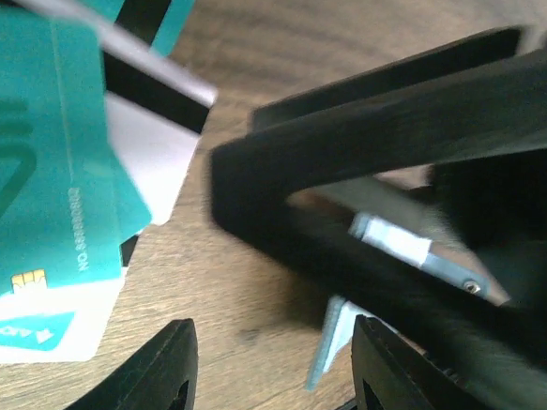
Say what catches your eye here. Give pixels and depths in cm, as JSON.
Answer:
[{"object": "teal numbered card", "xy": [35, 165], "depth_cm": 10.3}]

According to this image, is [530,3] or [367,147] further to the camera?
[530,3]

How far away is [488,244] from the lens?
81 mm

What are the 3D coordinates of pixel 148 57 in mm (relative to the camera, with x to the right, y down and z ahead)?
(-40, -48, 119)

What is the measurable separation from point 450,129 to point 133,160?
10.3 centimetres

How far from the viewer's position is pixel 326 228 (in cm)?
6.3

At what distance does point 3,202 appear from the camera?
0.327 ft

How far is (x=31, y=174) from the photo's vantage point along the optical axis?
0.336ft

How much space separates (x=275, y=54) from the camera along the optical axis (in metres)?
0.152

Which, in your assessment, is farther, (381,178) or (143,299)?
(143,299)

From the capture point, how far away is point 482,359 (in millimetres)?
56

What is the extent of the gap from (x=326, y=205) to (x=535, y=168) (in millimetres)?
130

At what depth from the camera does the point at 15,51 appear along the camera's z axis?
0.094 metres

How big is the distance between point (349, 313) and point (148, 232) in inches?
3.94

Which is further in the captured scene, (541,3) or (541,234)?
(541,3)

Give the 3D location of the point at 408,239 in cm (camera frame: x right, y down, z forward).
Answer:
(8.7, 2.2, 23.6)

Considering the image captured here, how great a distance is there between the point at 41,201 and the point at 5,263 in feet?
0.066

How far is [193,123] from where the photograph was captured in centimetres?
13.5
